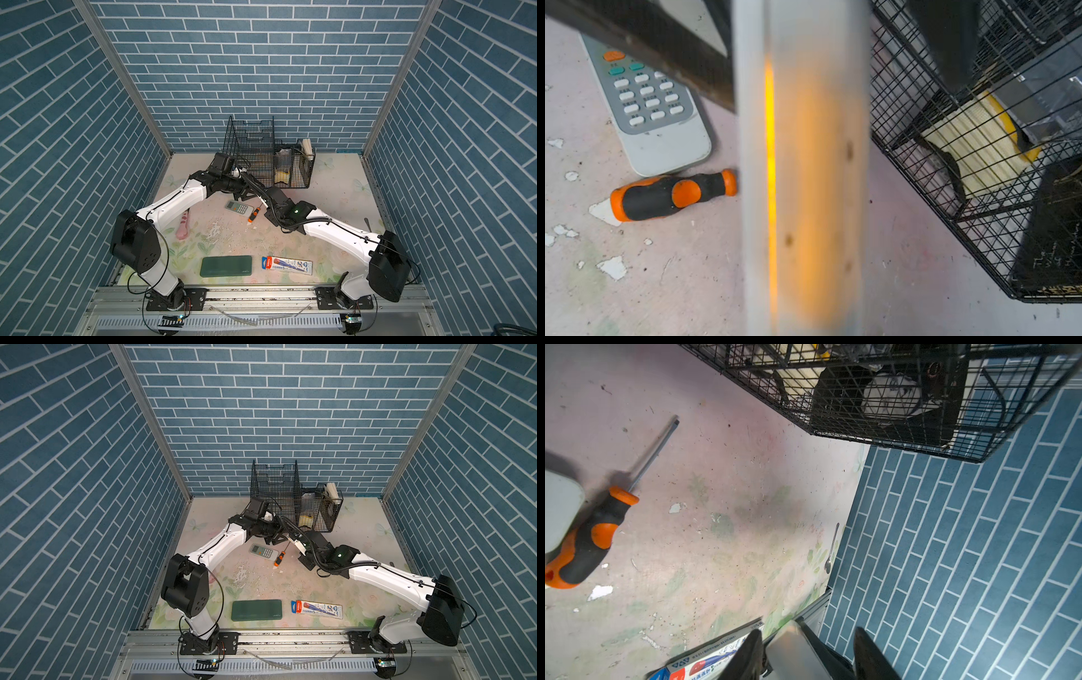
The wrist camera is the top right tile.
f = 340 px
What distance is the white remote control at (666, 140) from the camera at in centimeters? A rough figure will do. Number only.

24

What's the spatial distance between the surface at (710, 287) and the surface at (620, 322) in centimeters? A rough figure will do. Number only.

6

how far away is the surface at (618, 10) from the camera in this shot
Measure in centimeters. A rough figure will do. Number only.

5

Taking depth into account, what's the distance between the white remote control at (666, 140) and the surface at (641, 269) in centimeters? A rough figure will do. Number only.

8

